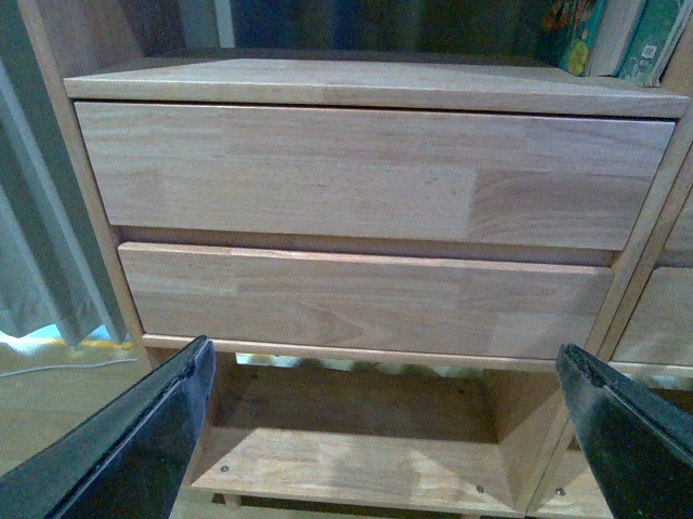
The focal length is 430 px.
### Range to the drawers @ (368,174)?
41.5 centimetres

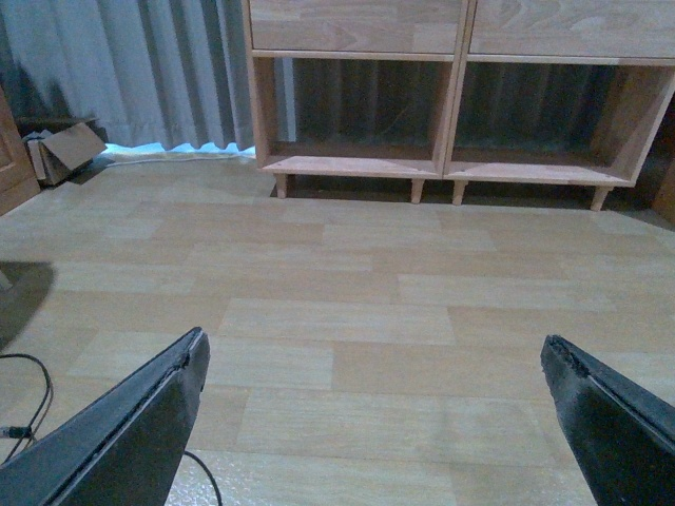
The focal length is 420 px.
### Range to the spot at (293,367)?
80.0 centimetres

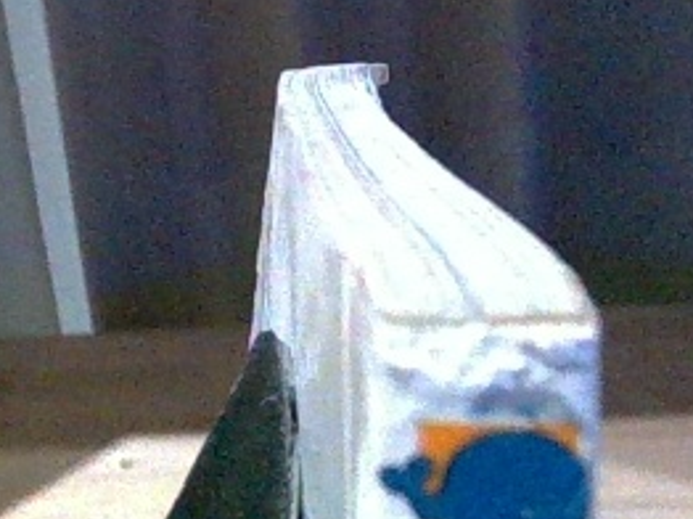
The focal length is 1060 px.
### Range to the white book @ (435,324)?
5.7 centimetres

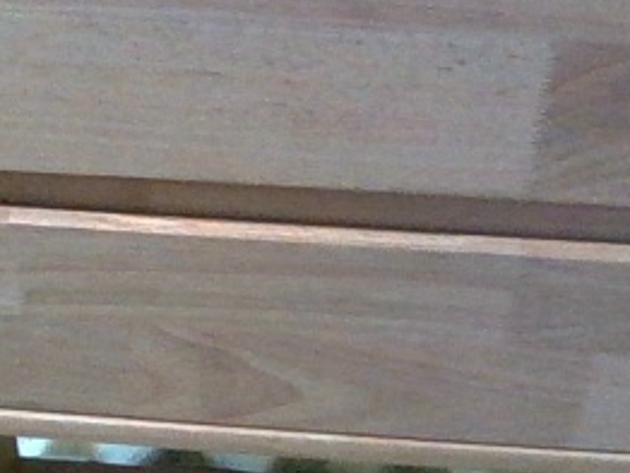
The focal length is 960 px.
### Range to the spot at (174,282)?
48.8 centimetres

